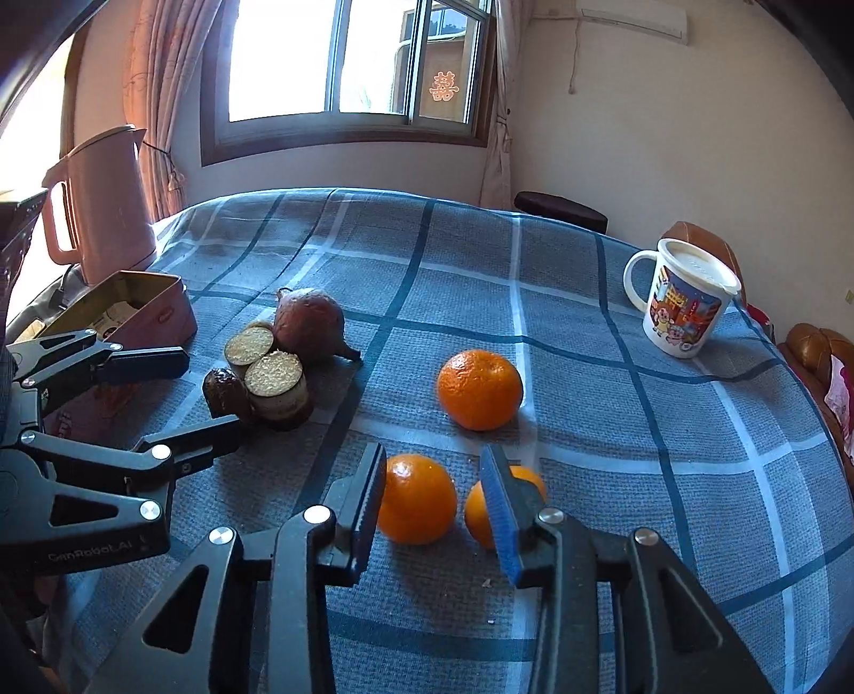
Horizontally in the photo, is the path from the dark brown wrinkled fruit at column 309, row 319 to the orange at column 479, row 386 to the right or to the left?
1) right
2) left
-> 1)
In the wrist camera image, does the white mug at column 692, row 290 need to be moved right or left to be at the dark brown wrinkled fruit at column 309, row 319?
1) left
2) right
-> 1)
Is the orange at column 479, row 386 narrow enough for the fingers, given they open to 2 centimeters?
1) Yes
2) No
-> 2)
